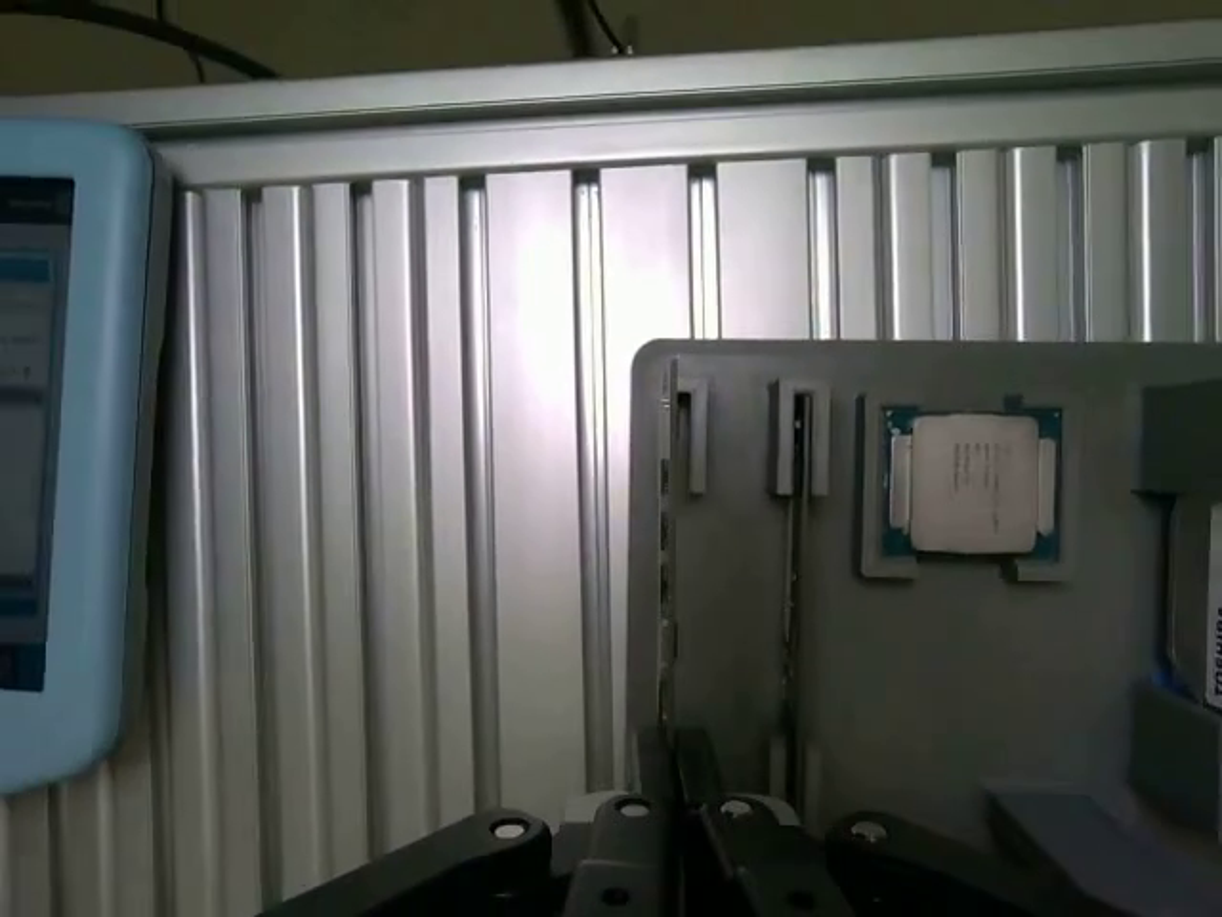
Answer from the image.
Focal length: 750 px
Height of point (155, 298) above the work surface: 0.8 inches
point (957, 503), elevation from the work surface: 0.9 inches
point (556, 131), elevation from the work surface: 0.0 inches
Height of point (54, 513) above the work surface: 1.4 inches
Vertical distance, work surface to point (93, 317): 1.4 inches
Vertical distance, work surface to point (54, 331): 1.3 inches
